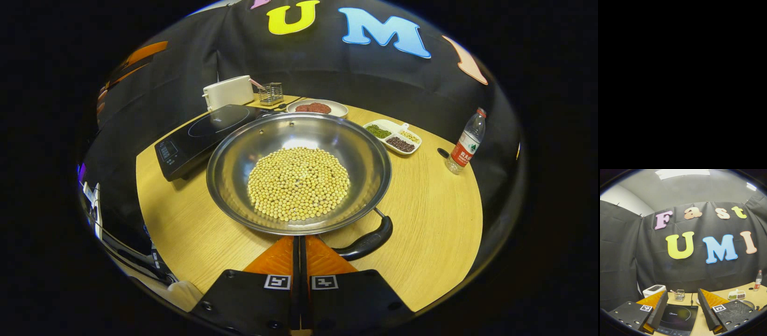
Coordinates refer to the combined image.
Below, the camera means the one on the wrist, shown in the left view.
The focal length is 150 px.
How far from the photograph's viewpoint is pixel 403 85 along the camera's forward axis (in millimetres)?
391

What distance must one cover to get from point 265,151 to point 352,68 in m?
0.564

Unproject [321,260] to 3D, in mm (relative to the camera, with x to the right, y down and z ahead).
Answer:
(16, 75, 93)

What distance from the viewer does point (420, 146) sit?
34.9 cm

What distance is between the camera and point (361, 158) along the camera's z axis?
0.760ft

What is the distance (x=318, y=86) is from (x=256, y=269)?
2.527ft

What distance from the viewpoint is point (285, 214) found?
20.2cm

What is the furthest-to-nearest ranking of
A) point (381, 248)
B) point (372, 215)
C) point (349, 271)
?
1. point (372, 215)
2. point (381, 248)
3. point (349, 271)

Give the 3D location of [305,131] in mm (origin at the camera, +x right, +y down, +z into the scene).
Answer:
(12, -91, 289)

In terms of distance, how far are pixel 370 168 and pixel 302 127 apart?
0.159 m

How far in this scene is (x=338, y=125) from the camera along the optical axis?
266 mm

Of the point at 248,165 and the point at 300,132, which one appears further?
the point at 300,132

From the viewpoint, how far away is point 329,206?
208 millimetres

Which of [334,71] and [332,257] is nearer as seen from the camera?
[332,257]

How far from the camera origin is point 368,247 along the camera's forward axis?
11.8 centimetres

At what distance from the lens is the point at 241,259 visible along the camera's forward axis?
0.162m

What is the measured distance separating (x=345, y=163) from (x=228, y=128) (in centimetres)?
28.9
